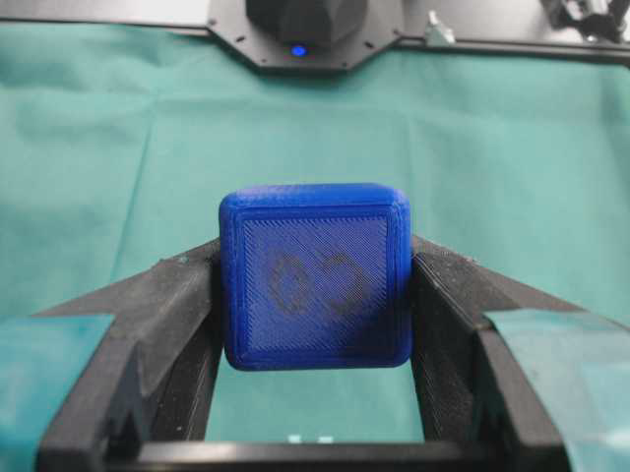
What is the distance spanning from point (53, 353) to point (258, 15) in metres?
0.59

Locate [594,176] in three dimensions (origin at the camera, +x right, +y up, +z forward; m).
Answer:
(0.265, 0.051, 0.570)

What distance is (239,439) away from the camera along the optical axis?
16.65 inches

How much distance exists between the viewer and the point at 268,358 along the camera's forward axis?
0.464 feet

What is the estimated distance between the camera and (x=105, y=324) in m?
0.10

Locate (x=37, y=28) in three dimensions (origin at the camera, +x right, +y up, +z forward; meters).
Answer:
(-0.272, 0.209, 0.636)

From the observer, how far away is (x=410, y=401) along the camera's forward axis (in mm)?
442

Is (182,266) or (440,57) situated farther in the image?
(440,57)

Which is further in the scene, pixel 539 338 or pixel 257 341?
pixel 257 341

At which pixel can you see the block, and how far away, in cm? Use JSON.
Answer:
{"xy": [316, 278], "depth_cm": 14.0}

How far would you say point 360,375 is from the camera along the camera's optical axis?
0.45 m

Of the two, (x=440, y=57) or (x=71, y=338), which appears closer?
(x=71, y=338)

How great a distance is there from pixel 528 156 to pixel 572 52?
0.16 metres

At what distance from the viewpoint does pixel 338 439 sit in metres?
0.43

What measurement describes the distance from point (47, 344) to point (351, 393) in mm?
373

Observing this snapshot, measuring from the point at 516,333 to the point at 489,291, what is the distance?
0.069ft

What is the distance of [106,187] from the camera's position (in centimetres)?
53.8

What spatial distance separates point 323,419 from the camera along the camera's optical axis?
0.43m
